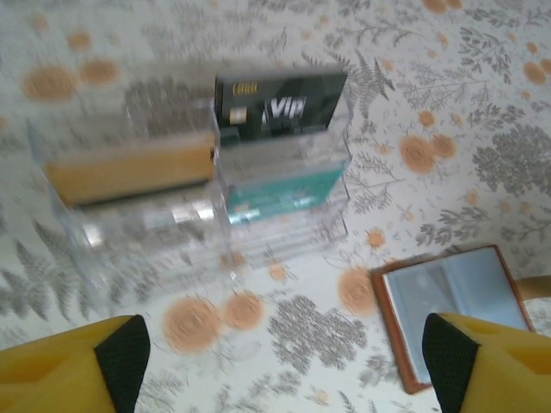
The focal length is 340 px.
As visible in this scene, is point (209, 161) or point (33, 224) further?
point (33, 224)

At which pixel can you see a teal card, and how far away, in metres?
(280, 185), 0.235 metres

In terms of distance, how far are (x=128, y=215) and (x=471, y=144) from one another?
0.386 metres

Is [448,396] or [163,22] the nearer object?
[448,396]

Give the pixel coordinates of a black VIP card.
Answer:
(280, 103)

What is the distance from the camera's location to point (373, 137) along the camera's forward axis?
365 mm

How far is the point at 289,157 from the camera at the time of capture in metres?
0.253

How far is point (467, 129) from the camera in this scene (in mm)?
409

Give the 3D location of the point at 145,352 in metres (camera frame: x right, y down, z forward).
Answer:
(-0.037, 0.041, 0.093)

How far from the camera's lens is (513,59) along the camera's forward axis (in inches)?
19.10

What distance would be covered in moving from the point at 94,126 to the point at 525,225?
18.15 inches

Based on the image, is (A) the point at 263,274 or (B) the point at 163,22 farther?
(B) the point at 163,22

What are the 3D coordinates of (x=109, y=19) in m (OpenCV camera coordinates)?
(-0.166, -0.185, 0.327)

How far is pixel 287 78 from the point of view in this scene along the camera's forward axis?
8.12 inches

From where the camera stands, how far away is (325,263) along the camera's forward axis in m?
0.300

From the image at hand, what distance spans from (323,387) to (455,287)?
0.517ft

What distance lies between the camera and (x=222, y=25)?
0.362 meters

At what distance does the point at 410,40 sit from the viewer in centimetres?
43.8

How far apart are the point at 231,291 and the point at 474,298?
0.765 ft

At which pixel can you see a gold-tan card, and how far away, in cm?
(129, 168), 19.0 cm
